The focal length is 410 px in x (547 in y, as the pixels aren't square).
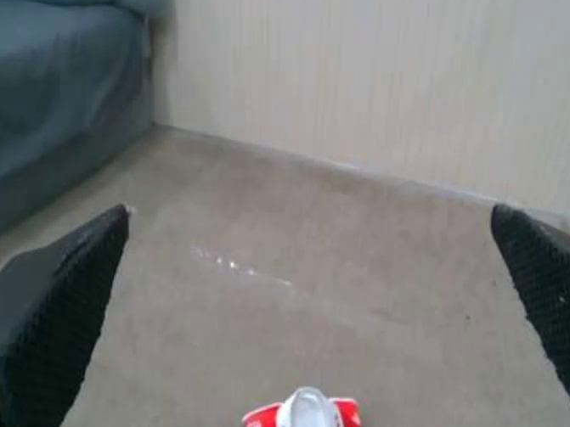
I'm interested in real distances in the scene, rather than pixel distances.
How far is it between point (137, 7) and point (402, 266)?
837 mm

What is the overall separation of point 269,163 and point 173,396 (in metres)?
0.642

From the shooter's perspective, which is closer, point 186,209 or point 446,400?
point 446,400

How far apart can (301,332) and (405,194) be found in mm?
494

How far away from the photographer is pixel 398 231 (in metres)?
0.956

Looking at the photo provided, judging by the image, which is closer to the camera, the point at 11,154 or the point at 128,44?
the point at 11,154

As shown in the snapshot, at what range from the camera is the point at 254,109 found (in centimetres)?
119.4

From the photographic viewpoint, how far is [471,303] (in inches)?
30.97

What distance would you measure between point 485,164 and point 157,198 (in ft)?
2.650

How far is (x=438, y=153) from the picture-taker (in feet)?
3.507

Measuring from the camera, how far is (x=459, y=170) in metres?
1.067

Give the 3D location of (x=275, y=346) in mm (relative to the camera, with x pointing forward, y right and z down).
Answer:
(689, -16, 166)

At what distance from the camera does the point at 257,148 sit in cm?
123.1

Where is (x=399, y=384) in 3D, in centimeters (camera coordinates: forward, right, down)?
(64.3, 17.6, 19.8)

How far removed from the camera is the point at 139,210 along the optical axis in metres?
0.966

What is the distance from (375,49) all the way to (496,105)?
0.296 m

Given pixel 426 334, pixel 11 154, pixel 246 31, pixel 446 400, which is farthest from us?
pixel 246 31

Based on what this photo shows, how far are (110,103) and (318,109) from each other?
1.778 feet

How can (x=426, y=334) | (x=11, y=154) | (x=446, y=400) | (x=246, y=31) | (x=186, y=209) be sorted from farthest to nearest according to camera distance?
1. (x=246, y=31)
2. (x=186, y=209)
3. (x=11, y=154)
4. (x=426, y=334)
5. (x=446, y=400)

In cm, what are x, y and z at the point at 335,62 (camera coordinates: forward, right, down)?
(107.0, 13.0, -28.9)

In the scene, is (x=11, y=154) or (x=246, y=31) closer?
(x=11, y=154)

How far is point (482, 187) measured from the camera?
3.494ft

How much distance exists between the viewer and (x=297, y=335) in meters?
0.707
